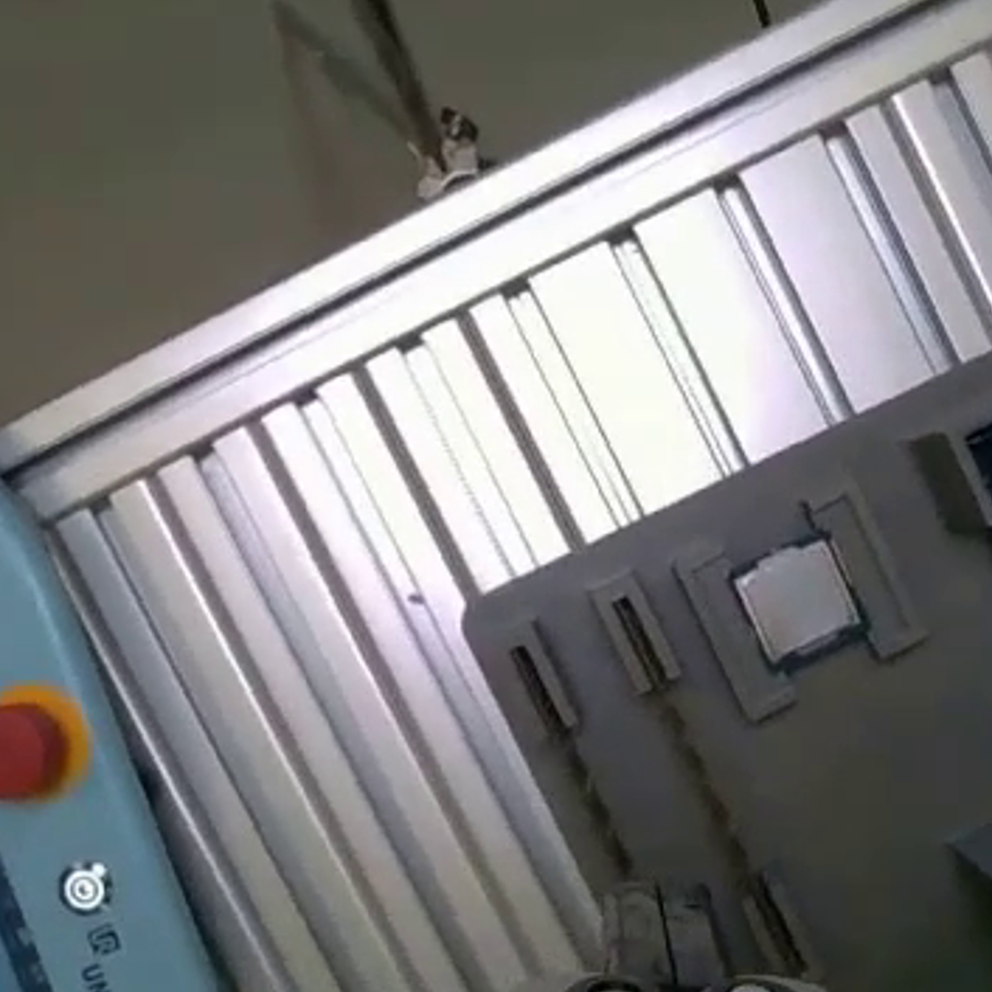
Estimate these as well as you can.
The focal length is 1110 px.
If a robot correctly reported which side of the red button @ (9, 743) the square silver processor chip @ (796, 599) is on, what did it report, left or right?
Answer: right
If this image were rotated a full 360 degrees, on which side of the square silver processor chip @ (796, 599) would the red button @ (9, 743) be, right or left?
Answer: left
